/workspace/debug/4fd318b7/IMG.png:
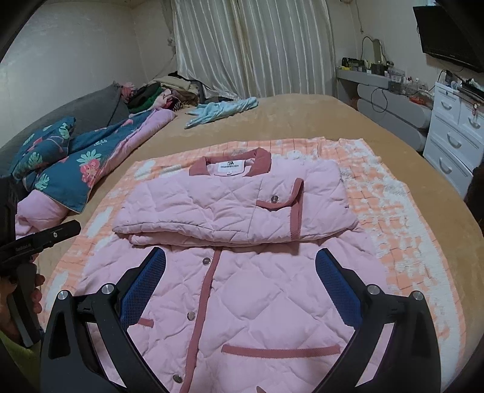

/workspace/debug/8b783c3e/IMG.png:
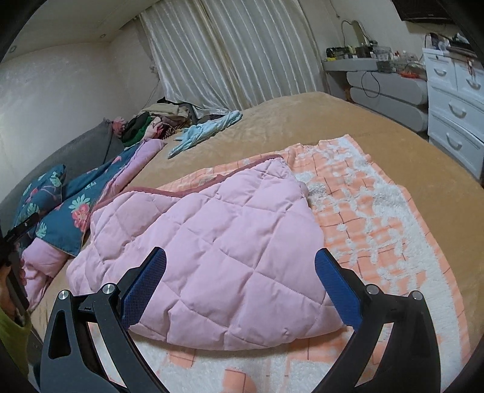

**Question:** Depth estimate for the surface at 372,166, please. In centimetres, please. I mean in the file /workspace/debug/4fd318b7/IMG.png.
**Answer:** Approximately 43.7 centimetres.

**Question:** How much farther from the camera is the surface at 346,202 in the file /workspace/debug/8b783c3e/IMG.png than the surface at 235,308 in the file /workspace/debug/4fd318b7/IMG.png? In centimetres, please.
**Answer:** 8.3 centimetres.

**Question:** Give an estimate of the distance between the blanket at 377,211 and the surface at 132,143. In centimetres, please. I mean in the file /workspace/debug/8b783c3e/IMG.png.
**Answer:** Approximately 228.4 centimetres.

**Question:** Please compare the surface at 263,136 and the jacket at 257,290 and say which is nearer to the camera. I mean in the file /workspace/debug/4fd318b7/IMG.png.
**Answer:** The jacket at 257,290.

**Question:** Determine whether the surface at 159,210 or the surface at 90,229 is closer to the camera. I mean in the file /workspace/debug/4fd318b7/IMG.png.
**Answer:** The surface at 159,210.

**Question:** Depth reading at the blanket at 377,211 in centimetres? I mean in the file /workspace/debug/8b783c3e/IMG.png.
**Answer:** Approximately 25.4 centimetres.

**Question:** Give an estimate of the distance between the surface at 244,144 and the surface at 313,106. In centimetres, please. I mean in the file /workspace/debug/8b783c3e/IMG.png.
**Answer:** Approximately 52.1 centimetres.

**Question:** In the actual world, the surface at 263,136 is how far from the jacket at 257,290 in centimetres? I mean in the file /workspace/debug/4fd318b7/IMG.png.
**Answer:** Approximately 61.8 centimetres.

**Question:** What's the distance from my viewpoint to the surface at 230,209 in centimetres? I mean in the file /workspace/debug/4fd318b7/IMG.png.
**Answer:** Approximately 32.9 centimetres.

